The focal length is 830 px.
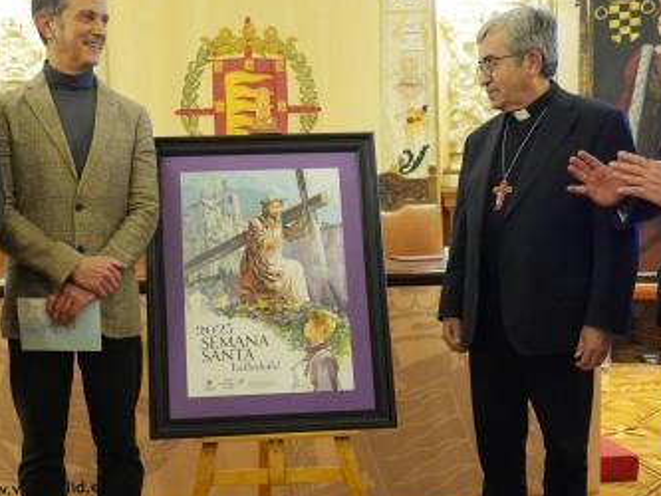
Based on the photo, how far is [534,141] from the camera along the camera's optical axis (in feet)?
7.39

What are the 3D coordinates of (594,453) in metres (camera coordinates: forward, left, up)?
(3.12, -0.97, -0.76)

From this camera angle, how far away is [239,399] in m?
2.17

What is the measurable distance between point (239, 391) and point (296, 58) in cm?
257

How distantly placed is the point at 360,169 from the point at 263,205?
29 centimetres

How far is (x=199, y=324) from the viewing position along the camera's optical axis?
219 cm

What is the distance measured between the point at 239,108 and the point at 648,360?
3.60 meters

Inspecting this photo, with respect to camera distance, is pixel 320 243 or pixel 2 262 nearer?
pixel 320 243

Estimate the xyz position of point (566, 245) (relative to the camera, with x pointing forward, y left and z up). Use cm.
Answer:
(219, -61, 1)

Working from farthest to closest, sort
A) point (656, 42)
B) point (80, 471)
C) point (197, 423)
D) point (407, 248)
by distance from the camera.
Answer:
point (656, 42) > point (407, 248) > point (80, 471) > point (197, 423)

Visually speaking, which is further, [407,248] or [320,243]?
[407,248]

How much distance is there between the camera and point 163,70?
4.26 metres

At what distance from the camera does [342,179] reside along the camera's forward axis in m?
2.31

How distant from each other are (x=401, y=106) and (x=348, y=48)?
0.41 metres

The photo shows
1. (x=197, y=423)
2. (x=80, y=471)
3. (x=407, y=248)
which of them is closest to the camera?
(x=197, y=423)

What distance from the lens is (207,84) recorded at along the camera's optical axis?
14.0 ft

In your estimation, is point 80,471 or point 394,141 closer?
point 80,471

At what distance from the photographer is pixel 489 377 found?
2342 millimetres

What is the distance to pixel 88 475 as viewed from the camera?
116 inches

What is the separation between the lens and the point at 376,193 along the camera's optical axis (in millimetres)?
2313

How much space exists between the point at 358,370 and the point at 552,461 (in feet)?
1.88

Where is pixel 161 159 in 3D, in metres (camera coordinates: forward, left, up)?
(2.23, 0.46, 0.24)

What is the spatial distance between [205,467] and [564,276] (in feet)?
3.51
